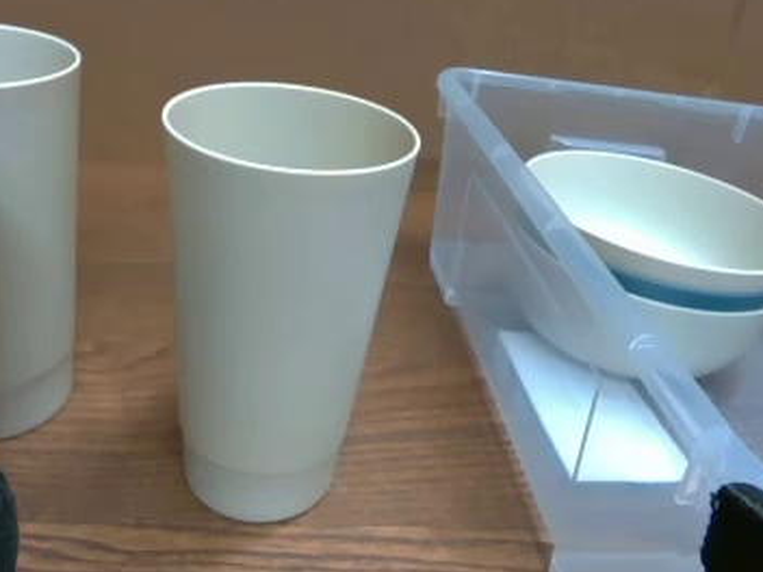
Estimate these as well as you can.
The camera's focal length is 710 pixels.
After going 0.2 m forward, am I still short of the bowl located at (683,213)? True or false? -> true
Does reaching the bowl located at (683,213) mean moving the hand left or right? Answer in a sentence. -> To center on the bowl located at (683,213), the arm must translate right.
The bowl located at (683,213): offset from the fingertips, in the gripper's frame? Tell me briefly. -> Go 0.218 m right, 0.113 m down and 0.377 m forward.
